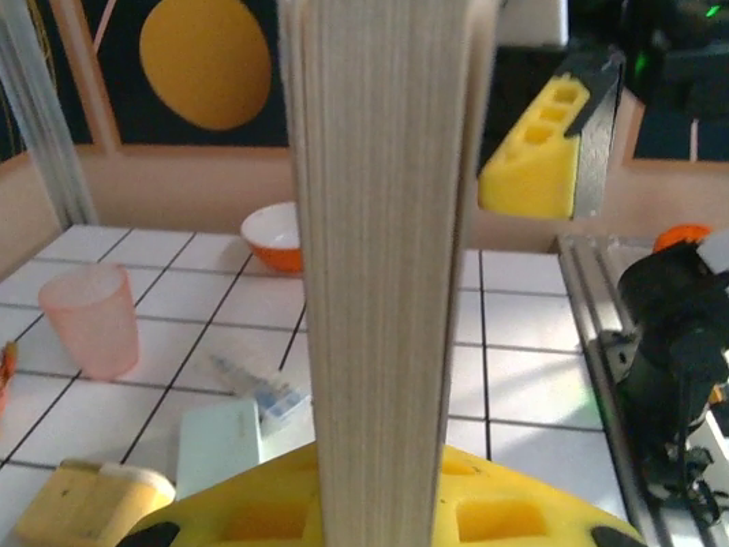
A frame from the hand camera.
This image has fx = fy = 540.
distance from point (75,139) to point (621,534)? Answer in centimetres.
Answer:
About 88.4 centimetres
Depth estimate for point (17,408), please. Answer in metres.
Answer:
About 0.498 metres
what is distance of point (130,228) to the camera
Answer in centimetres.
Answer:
About 79.5 centimetres
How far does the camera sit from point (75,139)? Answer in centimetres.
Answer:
About 78.6 centimetres
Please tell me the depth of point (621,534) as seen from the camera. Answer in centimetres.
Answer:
About 6.3 centimetres
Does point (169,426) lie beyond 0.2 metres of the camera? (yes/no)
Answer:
Yes
